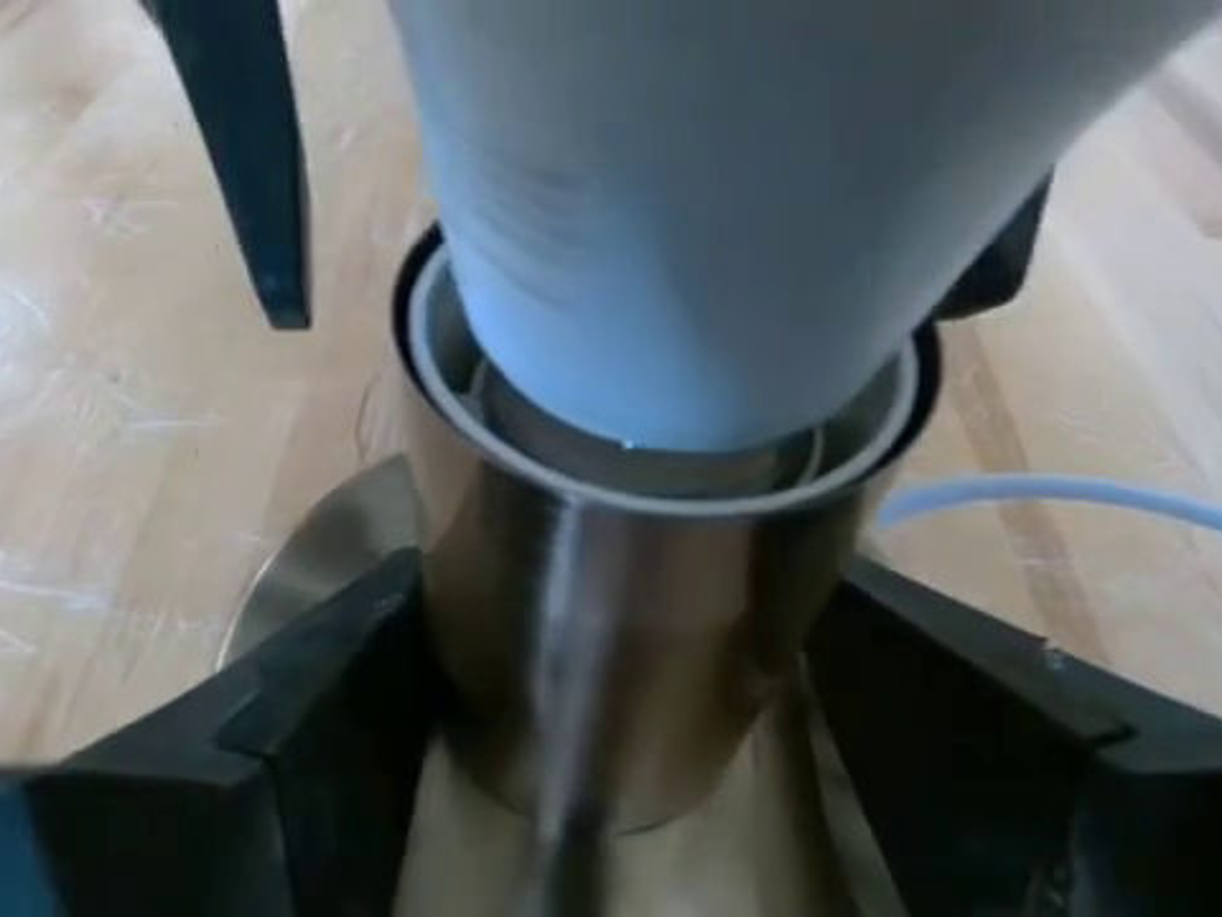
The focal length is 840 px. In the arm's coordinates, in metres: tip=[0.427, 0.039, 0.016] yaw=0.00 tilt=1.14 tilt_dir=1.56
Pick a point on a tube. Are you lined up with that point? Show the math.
Tube: pixel (497, 689)
Going straight down, the gripper lands at: (606, 691)
Error right in the picture ≈ -0.016 m
Error up in the picture ≈ -0.018 m
Picture right, in the arm's axes = (cos(yaw), sin(yaw)) = (cos(0.00), sin(0.00)) = (1.000, 0.000)
Picture up, in the arm's axes = (-sin(yaw), cos(yaw)) = (0.000, 1.000)
Move = error right × picture right + error up × picture up = -0.016 × (1.000, 0.000) + (-0.018) × (0.000, 1.000) = (-0.016, -0.018) m
New position = tip + move = (0.427, 0.039) + (-0.016, -0.018) = (0.411, 0.021) m
Distance to move = √((-0.016)² + (-0.018)²) = 0.024 m
Lined up (within 0.02 m)? 0.024 ≥ 0.02, so no
